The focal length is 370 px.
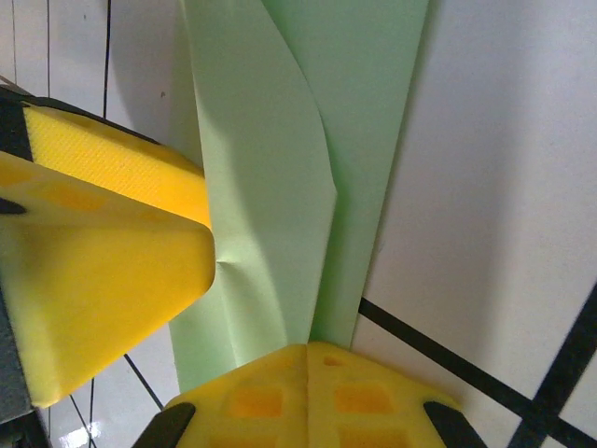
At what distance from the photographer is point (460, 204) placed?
6.7 centimetres

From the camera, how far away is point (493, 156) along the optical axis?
0.063 metres

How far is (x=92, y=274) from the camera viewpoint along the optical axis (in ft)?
0.201

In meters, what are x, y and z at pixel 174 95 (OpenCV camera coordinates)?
(-0.045, -0.048, 0.133)

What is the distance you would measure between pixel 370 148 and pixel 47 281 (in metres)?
0.064

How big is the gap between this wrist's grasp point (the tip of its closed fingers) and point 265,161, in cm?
5.2

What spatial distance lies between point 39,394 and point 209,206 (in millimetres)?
62

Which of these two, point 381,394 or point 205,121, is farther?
point 205,121

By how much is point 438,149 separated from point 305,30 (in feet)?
0.149

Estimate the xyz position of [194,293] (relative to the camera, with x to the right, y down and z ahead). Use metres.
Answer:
(-0.023, 0.014, 0.080)

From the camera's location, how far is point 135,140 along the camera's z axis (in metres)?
0.120

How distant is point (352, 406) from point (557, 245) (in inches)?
1.79

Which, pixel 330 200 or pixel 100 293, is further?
pixel 330 200

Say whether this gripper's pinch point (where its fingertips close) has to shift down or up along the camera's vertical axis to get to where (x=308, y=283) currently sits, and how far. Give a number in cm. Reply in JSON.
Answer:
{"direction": "up", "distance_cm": 2.1}

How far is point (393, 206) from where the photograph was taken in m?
0.077

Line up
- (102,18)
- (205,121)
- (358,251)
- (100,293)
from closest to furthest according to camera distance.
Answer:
(100,293)
(358,251)
(205,121)
(102,18)

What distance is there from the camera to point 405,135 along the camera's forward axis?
0.073 meters

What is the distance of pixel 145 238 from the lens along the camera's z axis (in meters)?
0.068

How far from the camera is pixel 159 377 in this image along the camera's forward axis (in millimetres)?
164

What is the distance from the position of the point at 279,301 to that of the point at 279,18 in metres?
0.073

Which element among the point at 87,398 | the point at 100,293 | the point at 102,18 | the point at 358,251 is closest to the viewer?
the point at 100,293

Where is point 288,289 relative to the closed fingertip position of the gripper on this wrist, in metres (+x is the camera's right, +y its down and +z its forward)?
(-0.004, -0.019, 0.001)

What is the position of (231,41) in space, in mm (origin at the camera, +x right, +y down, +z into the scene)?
(-18, -49, 97)

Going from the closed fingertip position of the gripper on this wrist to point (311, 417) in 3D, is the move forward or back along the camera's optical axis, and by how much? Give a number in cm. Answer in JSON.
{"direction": "back", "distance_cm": 3.4}

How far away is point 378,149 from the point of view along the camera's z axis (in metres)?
0.078

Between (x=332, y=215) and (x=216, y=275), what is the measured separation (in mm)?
49

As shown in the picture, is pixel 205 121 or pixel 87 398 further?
pixel 87 398
